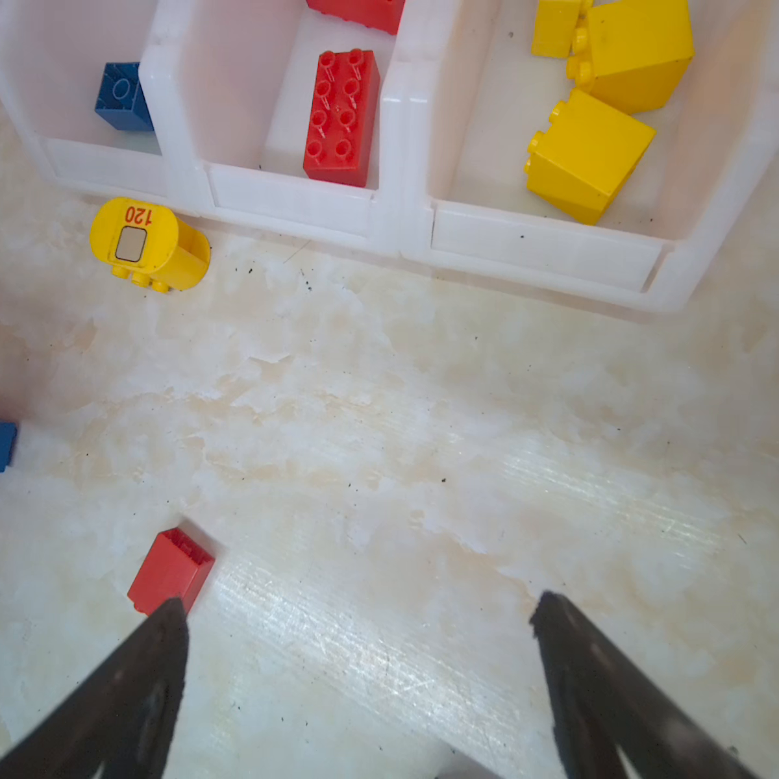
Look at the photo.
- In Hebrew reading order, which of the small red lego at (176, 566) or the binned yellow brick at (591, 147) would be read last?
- the small red lego
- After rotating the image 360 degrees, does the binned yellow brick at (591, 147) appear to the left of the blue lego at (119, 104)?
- no
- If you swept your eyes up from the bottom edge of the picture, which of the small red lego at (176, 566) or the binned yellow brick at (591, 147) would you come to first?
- the small red lego
